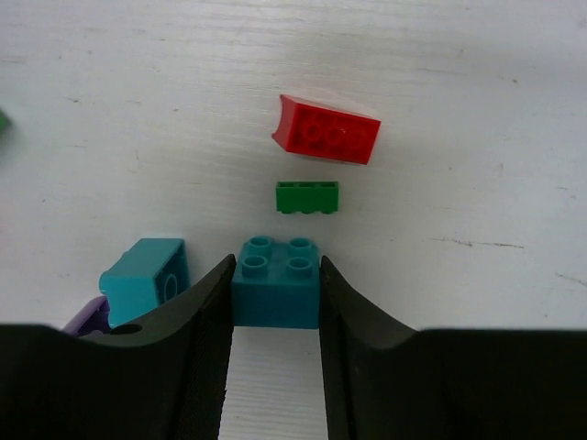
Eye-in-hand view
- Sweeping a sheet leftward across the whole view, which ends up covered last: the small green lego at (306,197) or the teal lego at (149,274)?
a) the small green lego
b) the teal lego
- b) the teal lego
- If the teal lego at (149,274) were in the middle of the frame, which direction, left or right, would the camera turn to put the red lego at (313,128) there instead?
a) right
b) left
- a) right
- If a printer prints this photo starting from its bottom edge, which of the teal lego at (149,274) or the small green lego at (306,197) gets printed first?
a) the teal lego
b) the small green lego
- a) the teal lego
